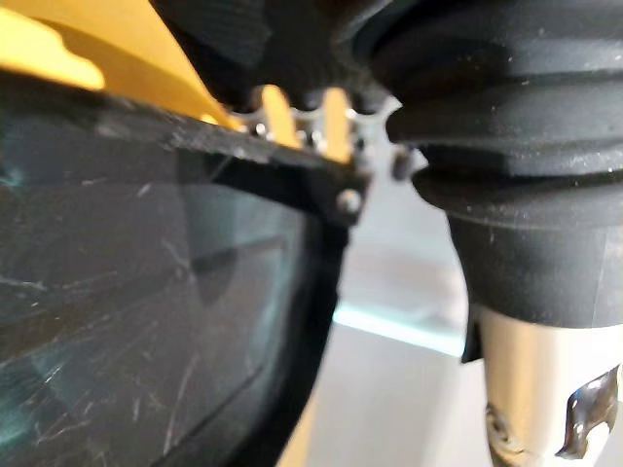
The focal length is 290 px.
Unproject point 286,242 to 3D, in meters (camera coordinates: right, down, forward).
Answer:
(-0.017, 0.000, 0.148)

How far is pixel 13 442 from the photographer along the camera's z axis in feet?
0.248

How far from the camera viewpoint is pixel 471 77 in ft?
0.163

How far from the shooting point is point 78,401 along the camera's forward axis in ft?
0.312

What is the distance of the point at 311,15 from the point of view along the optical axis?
66mm

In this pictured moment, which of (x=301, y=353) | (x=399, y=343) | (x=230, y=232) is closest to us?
(x=230, y=232)

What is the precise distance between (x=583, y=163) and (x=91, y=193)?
0.110m

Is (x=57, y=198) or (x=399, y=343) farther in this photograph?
(x=399, y=343)

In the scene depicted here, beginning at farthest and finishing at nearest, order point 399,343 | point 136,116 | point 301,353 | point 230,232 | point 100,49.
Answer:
point 399,343 > point 301,353 > point 230,232 > point 100,49 > point 136,116

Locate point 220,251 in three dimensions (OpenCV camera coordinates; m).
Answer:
(-0.042, 0.003, 0.123)

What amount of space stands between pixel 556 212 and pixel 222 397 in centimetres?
14.6

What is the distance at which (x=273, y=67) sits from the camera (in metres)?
0.091

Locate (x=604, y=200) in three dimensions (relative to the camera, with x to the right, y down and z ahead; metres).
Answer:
(0.046, -0.007, 0.047)

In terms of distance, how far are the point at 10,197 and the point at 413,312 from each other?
2.206 feet

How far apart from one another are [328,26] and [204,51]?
0.042 m

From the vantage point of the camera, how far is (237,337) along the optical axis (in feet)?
0.482

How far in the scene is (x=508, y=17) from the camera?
1.66 inches

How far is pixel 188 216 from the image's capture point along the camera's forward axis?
0.104 m

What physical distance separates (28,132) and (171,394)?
0.115 metres

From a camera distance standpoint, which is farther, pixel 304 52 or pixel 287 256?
pixel 287 256

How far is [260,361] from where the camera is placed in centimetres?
15.2

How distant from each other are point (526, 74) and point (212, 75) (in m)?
0.092

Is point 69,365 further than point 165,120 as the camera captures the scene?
Yes
